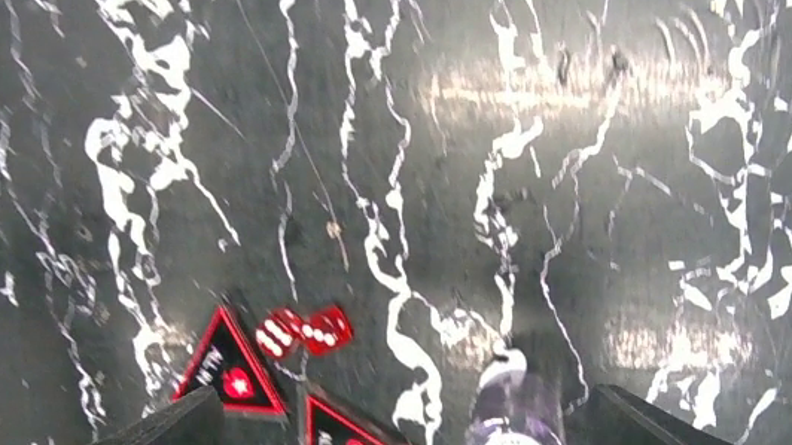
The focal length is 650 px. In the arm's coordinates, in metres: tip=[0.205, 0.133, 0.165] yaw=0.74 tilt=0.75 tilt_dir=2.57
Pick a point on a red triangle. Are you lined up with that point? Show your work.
Red triangle: at (227, 368)
Spot straight below the gripper: (470, 304)
Offset right in the image: about -0.118 m
Offset up in the image: about -0.033 m
Image right, in the arm's axes = (cos(yaw), sin(yaw)) = (cos(0.74), sin(0.74)) = (0.738, 0.674)
Image up, in the arm's axes = (-sin(yaw), cos(yaw)) = (-0.674, 0.738)
Move = offset right * image right + offset up * image up = -0.118 * (0.738, 0.674) + (-0.033) * (-0.674, 0.738) = (-0.065, -0.104) m
New position = tip + move = (0.205, 0.133) + (-0.065, -0.104) = (0.140, 0.029) m
Length of the move = sqrt((-0.065)^2 + (-0.104)^2) = 0.123 m
Lined up (within 0.02 m)? 0.123 >= 0.02, so no
